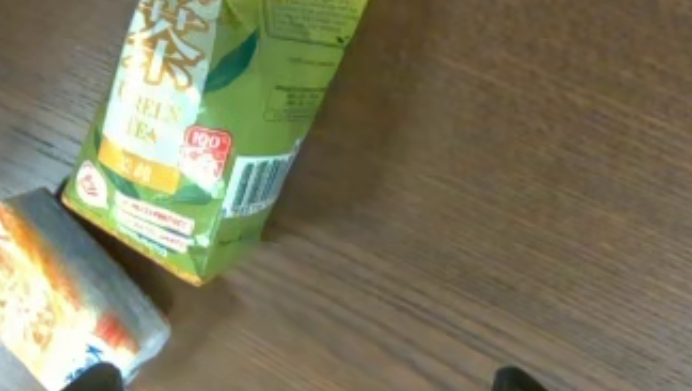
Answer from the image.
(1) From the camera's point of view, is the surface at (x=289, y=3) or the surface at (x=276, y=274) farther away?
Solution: the surface at (x=276, y=274)
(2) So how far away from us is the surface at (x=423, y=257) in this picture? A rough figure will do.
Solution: roughly 22 cm
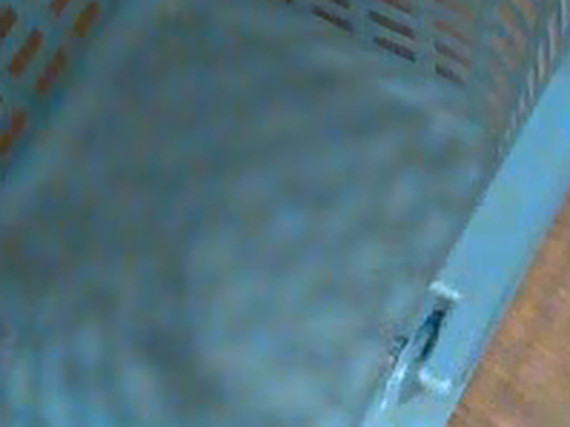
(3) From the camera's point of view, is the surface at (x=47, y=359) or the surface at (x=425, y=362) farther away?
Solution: the surface at (x=47, y=359)
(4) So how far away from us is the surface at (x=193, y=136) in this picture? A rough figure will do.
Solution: roughly 50 cm
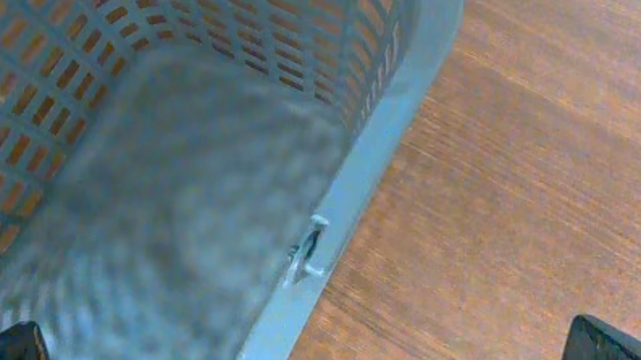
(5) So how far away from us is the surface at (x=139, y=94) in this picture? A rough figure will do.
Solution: roughly 49 cm
